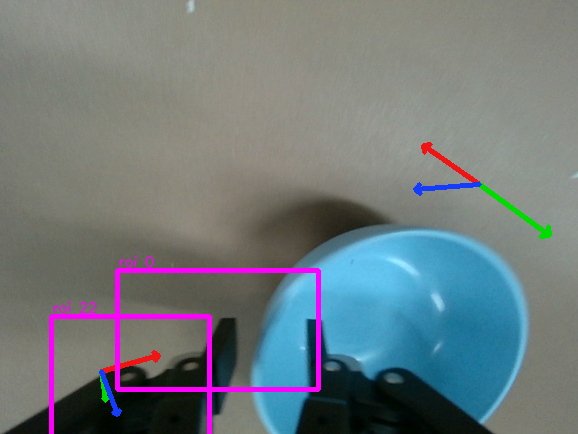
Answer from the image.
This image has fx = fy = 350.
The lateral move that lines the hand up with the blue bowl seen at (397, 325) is 0.072 meters to the right.
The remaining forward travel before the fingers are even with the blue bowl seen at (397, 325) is 0.038 meters.
